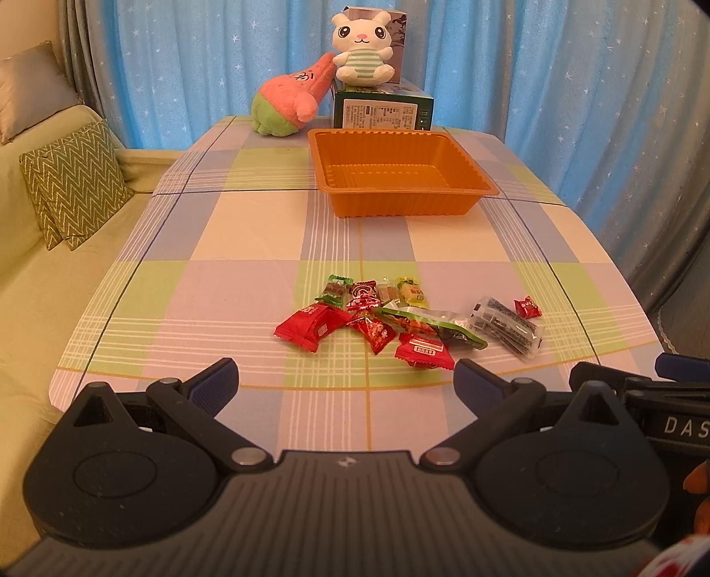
(1) From where this photo was taken, how far away is the orange tray seen at column 355, row 204?
(a) 74.3 centimeters
(b) 28.0 centimeters
(c) 45.6 centimeters
(d) 120.8 centimeters
Solution: c
(2) Let me know the depth of the zigzag cushion seen at column 76, row 182.
(a) 83.8 centimeters
(b) 467.4 centimeters
(c) 148.6 centimeters
(d) 263.5 centimeters
Solution: a
(3) What's the range from the camera to the white rabbit seen at column 362, row 47?
(a) 78.3 centimeters
(b) 54.7 centimeters
Solution: b
(4) Is the camera closer to the point at column 455, row 468 than to the green packet seen at column 439, row 326?
(a) Yes
(b) No
Solution: a
(5) Is the point at column 606, row 341 located more distant from the camera compared to the point at column 215, row 520?
(a) No
(b) Yes
Solution: b
(6) In terms of distance from the camera, by what margin does the point at column 214, row 113 exceed the point at column 475, row 301?
(a) 67.7 centimeters
(b) 37.1 centimeters
(c) 20.4 centimeters
Solution: a
